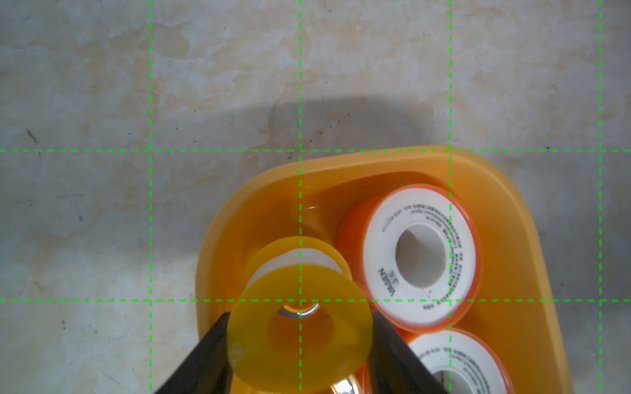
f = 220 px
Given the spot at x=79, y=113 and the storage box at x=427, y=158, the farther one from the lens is the spot at x=79, y=113.
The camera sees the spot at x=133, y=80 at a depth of 165 millimetres.
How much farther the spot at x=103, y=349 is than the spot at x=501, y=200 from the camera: 33 millimetres.
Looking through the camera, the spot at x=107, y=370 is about 144 millimetres away.
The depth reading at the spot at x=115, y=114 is 162 millimetres.
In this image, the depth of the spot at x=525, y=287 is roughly 112 millimetres.
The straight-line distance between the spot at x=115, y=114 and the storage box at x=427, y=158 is 210 millimetres.
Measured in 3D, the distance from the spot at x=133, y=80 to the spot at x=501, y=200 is 250 millimetres.
